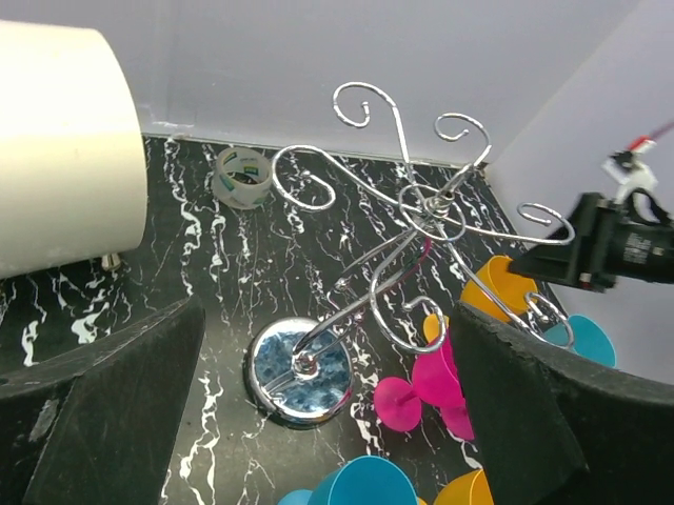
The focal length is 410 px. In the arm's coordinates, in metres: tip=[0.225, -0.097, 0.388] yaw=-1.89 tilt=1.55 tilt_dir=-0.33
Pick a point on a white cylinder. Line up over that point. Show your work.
White cylinder: pixel (74, 176)
Where the gripper would land: (186, 482)
Gap right in the image ≈ -0.164 m
Gap up in the image ≈ 0.196 m
Image right, in the arm's axes = (cos(yaw), sin(yaw)) = (cos(-1.89), sin(-1.89)) = (-0.314, -0.949)
Image up, in the arm's axes = (-sin(yaw), cos(yaw)) = (0.949, -0.314)
Move = gap right * image right + gap up * image up = -0.164 * (-0.314, -0.949) + 0.196 * (0.949, -0.314) = (0.237, 0.094) m
New position = tip + move = (0.225, -0.097) + (0.237, 0.094) = (0.462, -0.003) m
Distance to move = sqrt(0.237^2 + 0.094^2) = 0.255 m
Lined up before the move (within 0.02 m)? 0.255 >= 0.02, so no
